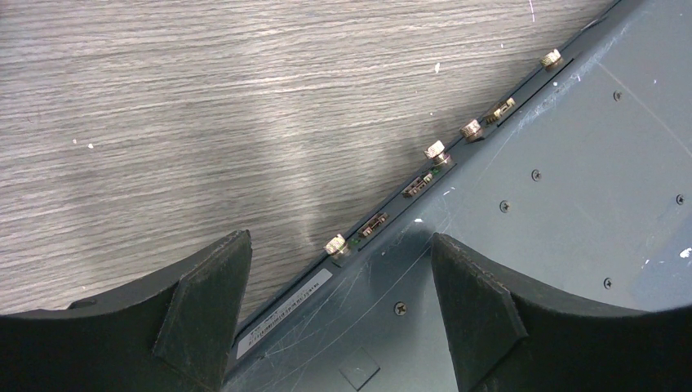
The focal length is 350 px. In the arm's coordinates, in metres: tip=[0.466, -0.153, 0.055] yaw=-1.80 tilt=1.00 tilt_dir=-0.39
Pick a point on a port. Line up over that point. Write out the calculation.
Port: pixel (373, 224)
Spot straight below the gripper: (335, 240)
Offset right in the picture ≈ 0.018 m
Offset up in the picture ≈ 0.007 m
Picture right, in the arm's axes = (cos(yaw), sin(yaw)) = (cos(-1.80), sin(-1.80)) = (-0.227, -0.974)
Picture up, in the arm's axes = (-sin(yaw), cos(yaw)) = (0.974, -0.227)
Move = offset right · picture right + offset up · picture up = 0.018 · (-0.227, -0.974) + 0.007 · (0.974, -0.227) = (0.003, -0.019) m
Target = tip + move = (0.466, -0.153) + (0.003, -0.019) = (0.469, -0.172) m
Length of the move = √(0.003² + (-0.019)²) = 0.019 m
Lined up to begin with (within 0.02 m)? 0.019 < 0.02, so yes
